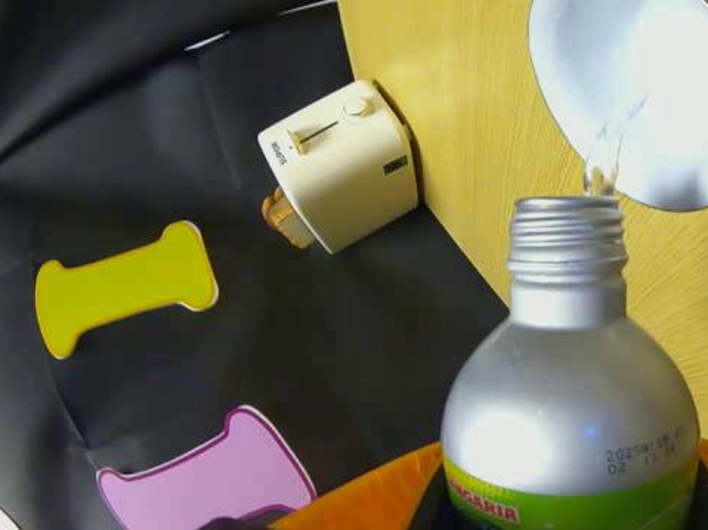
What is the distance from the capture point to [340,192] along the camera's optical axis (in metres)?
0.557

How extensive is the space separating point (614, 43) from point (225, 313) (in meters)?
0.584

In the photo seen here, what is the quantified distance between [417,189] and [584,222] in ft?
1.934

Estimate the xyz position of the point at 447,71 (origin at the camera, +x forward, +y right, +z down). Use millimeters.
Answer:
(341, 61, -169)

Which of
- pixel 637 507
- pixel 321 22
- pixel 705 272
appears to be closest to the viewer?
pixel 637 507

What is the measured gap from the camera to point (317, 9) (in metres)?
0.813

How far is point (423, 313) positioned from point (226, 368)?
0.265m

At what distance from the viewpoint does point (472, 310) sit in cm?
58.1

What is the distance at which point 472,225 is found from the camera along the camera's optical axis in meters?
0.518

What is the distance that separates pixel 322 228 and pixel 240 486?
362mm

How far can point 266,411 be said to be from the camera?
1.747 feet

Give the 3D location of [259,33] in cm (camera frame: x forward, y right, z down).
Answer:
(80.2, -22.9, -46.4)

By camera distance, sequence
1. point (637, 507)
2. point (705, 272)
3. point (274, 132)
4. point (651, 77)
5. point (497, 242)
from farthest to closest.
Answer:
point (274, 132) > point (497, 242) > point (705, 272) > point (651, 77) > point (637, 507)

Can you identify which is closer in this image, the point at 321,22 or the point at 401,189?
the point at 401,189

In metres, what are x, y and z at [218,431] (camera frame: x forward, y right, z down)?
(0.517, -0.182, 0.211)

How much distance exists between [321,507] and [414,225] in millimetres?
577

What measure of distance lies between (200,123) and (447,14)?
1.993 ft

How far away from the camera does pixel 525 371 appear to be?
8.9 cm

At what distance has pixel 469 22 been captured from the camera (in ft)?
0.856

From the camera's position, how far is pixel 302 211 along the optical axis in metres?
0.556

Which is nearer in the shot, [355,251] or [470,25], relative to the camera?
[470,25]

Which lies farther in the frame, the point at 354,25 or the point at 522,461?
the point at 354,25

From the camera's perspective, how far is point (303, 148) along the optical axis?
536 mm
